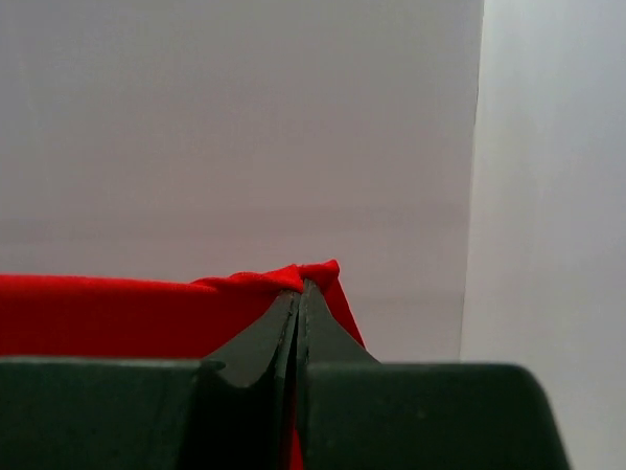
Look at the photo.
<question>Distance of the surface at (x=90, y=156) from the lens?
(A) 1.166 m
(B) 0.784 m</question>
<answer>B</answer>
<question>Which is closer to the camera if you compare the surface at (x=370, y=176) and the surface at (x=187, y=311)?
(A) the surface at (x=187, y=311)
(B) the surface at (x=370, y=176)</question>
<answer>A</answer>
<question>Length of the straight line joining the surface at (x=103, y=166) and the surface at (x=187, y=311)?
(A) 3.560 m
(B) 0.747 m
(C) 1.631 m</question>
<answer>B</answer>
<question>Less than 0.5 m from the camera: is that where the surface at (x=180, y=202) is?
(A) Yes
(B) No</question>
<answer>B</answer>
<question>what is distance between the surface at (x=370, y=176) and the surface at (x=7, y=224)
(A) 1.405 m
(B) 0.376 m
(C) 0.727 m</question>
<answer>C</answer>
